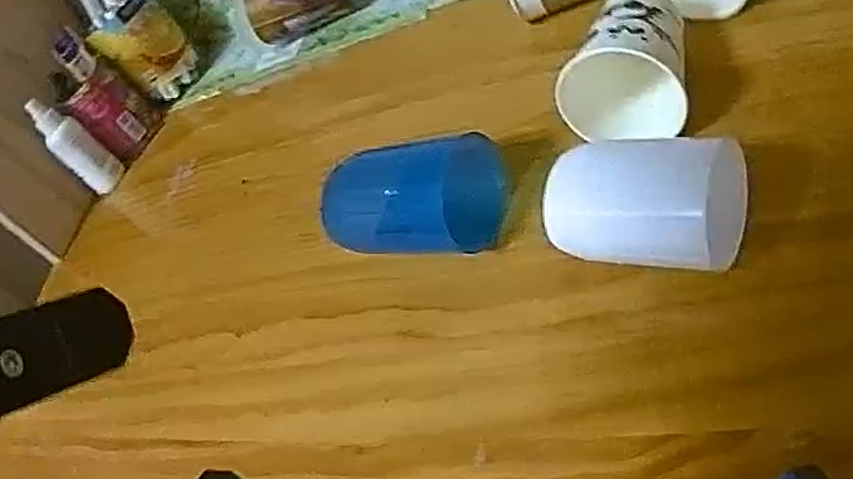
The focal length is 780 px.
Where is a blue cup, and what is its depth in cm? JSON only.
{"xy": [443, 191], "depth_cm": 40.9}
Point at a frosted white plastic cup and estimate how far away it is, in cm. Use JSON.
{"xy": [646, 203], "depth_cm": 35.0}
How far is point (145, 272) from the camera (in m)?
0.62
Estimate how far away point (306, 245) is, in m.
0.53
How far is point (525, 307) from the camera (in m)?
0.41
